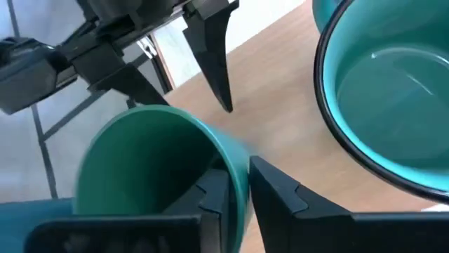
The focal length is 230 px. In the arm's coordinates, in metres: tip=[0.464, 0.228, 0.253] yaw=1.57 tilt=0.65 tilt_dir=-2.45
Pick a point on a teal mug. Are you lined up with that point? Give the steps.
Teal mug: at (381, 71)
Going straight down, the gripper lands at: (287, 161)
Offset right in the picture ~ 0.075 m
Offset up in the picture ~ 0.070 m
Picture right, in the arm's axes = (cos(yaw), sin(yaw)) = (cos(1.57), sin(1.57)) = (0.001, 1.000)
Picture up, in the arm's axes = (-sin(yaw), cos(yaw)) = (-1.000, 0.001)
Move = offset right * picture right + offset up * picture up = 0.075 * (0.001, 1.000) + 0.070 * (-1.000, 0.001) = (-0.070, 0.075) m
Target = tip + move = (0.464, 0.228) + (-0.070, 0.075) = (0.394, 0.303) m
Distance to move = sqrt((-0.070)**2 + 0.075**2) = 0.103 m
Lined up (within 0.02 m)? 0.103 >= 0.02, so no
